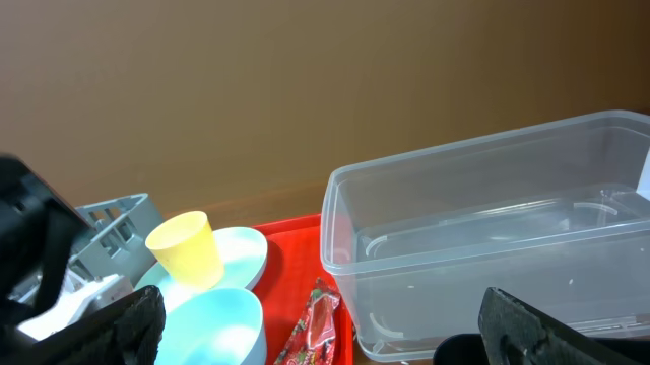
Side offset from my fingertips to the red tray at column 295, row 268?
A: left: 3.5 cm
B: right: 3.5 cm

A

fingertips—the cup at column 181, row 243 distance?
A: 31.3 cm
B: 15.0 cm

A

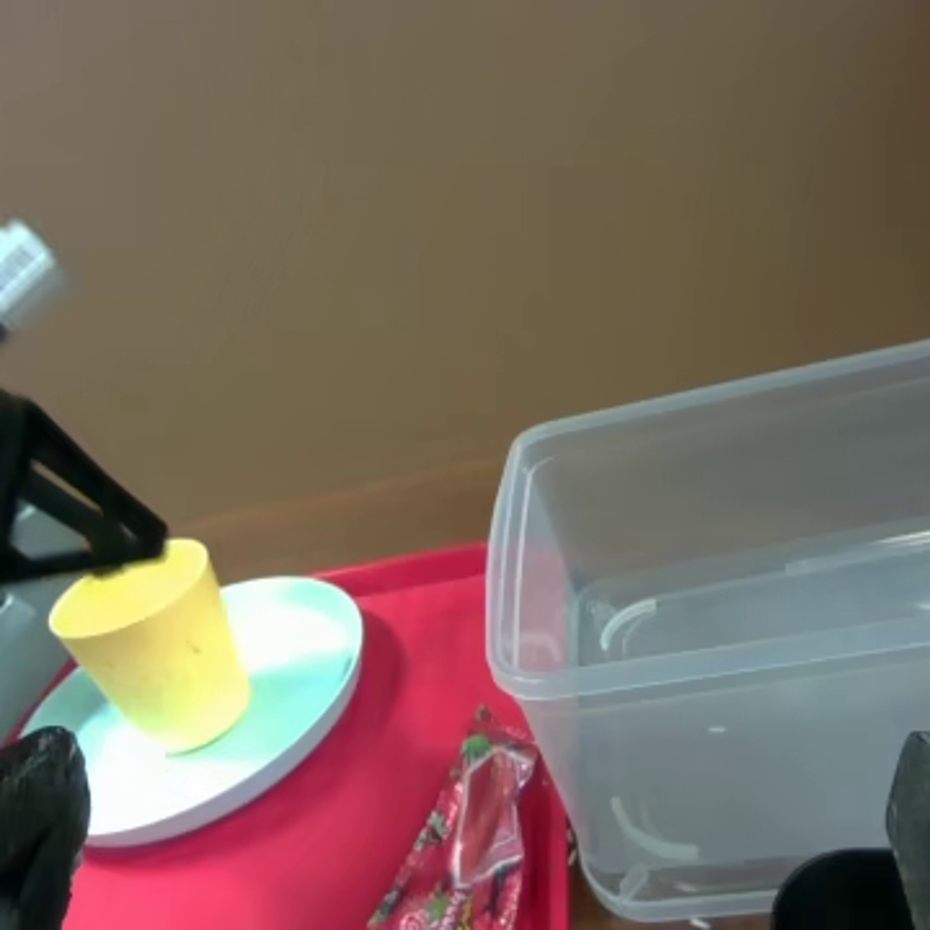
Side offset from my fingertips to the cup at column 138, row 621?
A: left: 15.4 cm
B: right: 15.4 cm

A

fingertips—the red tray at column 293, row 866 distance?
A: 13.0 cm
B: 27.7 cm

B

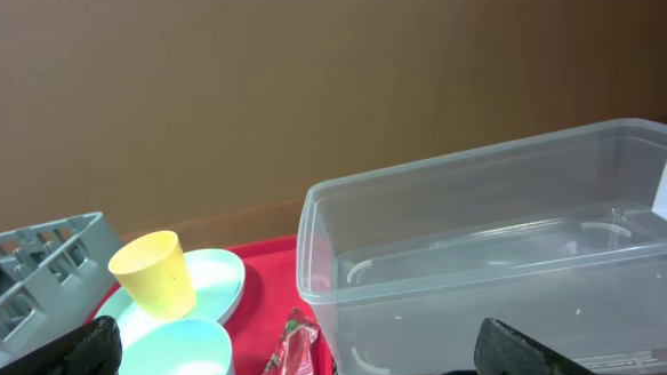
Side offset from my fingertips to the cup at column 147, row 266?
A: left: 15.0 cm
B: right: 15.0 cm

A

fingertips—the red tray at column 254, row 325 distance?
A: 30.1 cm
B: 21.2 cm
C: 15.0 cm
D: 10.6 cm

A

